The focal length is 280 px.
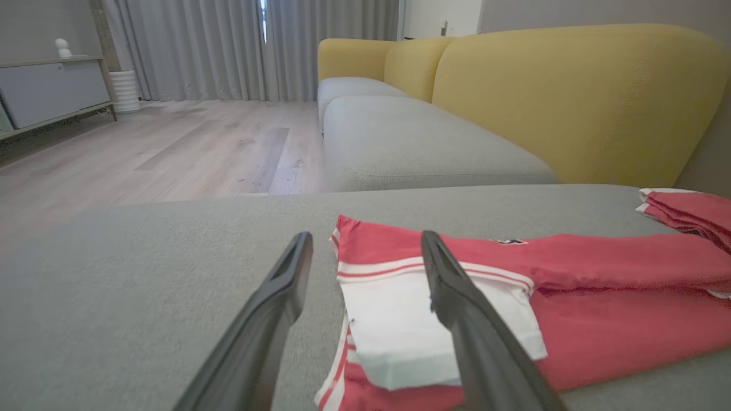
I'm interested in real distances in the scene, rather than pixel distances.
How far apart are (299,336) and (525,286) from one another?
0.554ft

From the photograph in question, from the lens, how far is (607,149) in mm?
627

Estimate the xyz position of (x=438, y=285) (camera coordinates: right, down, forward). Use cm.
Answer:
(2.2, 2.0, 8.3)

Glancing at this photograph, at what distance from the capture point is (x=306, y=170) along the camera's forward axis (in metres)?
1.482

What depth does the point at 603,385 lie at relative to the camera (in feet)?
0.595

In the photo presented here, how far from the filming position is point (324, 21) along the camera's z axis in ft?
9.908

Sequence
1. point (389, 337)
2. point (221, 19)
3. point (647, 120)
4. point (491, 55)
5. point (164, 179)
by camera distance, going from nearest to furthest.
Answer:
point (389, 337)
point (647, 120)
point (491, 55)
point (164, 179)
point (221, 19)

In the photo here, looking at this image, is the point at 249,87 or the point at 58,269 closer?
the point at 58,269

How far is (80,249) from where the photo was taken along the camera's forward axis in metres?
0.290

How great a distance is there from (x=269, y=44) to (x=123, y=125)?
1737 millimetres

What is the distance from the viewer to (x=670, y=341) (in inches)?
7.49

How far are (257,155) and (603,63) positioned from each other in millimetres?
1574

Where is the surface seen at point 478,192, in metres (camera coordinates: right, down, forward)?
(0.179, -0.039, 0.438)

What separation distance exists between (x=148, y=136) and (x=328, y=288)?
90.54 inches

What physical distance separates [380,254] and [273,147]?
1727 mm

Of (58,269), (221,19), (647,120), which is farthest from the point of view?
(221,19)

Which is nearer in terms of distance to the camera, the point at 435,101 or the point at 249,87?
the point at 435,101

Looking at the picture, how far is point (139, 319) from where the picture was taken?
21.0cm

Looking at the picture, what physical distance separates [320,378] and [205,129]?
2409 mm

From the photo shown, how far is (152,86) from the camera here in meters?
3.056

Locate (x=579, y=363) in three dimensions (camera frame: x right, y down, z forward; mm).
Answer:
(141, 96, 177)

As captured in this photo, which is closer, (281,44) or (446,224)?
(446,224)

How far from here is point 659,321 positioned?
206 millimetres
